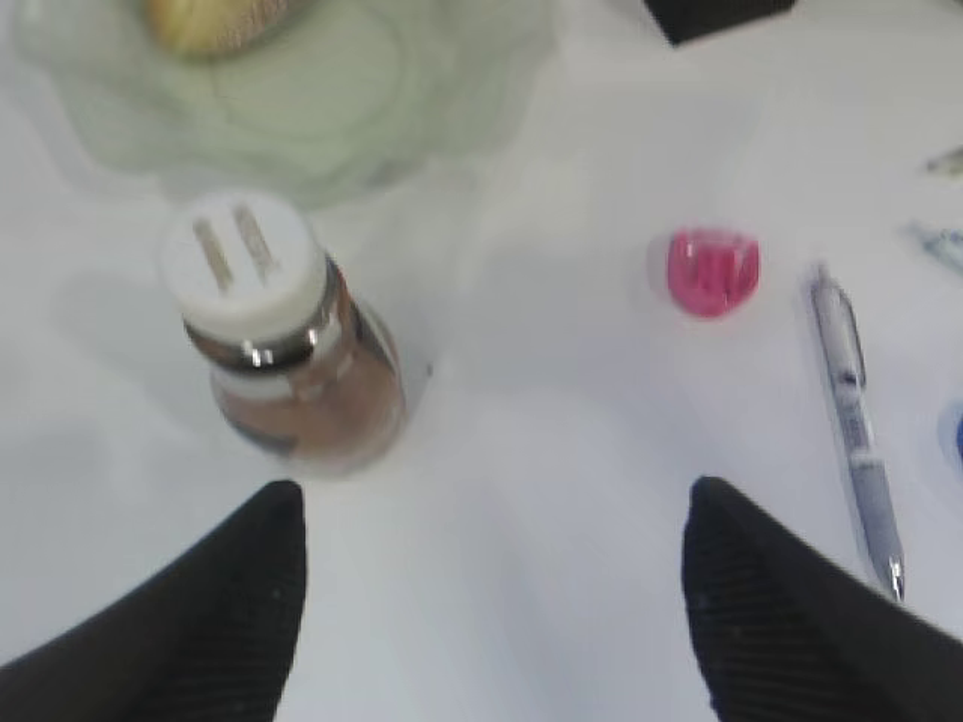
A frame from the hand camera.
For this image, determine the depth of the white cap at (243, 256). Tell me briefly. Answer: 15.4 centimetres, roughly.
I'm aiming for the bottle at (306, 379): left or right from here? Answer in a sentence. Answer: That's left.
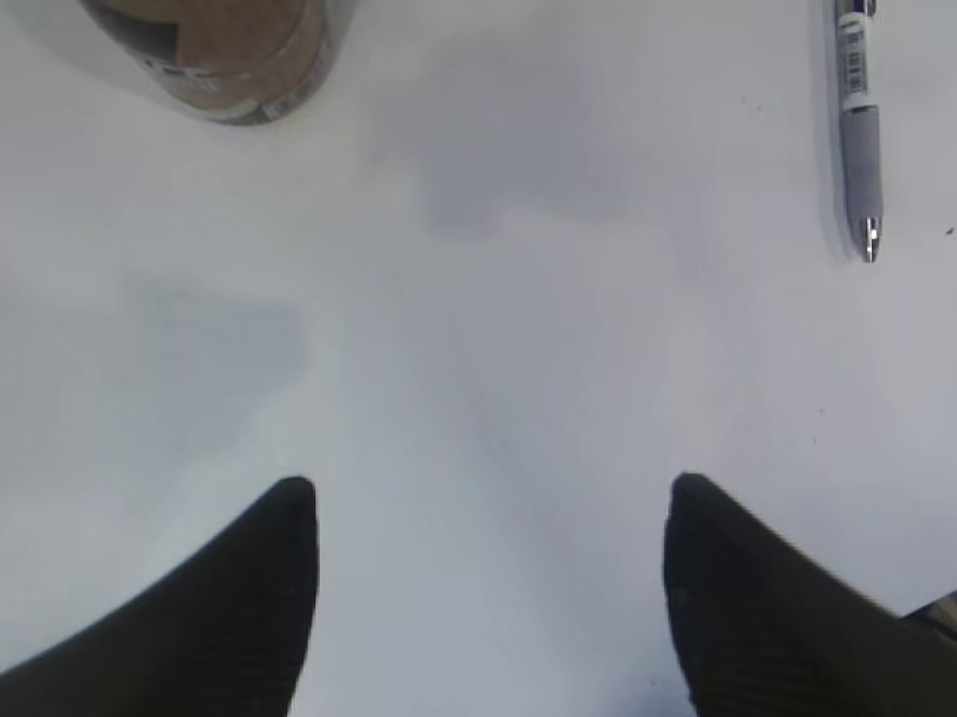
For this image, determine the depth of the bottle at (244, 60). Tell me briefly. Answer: 19.1 centimetres, roughly.
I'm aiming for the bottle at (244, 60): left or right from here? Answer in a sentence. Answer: That's left.
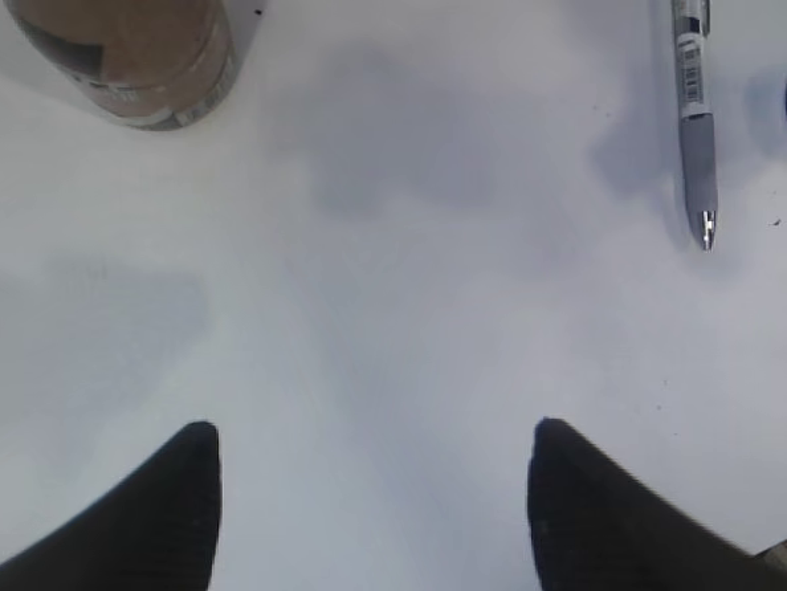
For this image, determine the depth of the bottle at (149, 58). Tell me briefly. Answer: 18.4 centimetres, roughly.
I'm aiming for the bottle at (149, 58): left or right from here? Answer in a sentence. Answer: That's left.
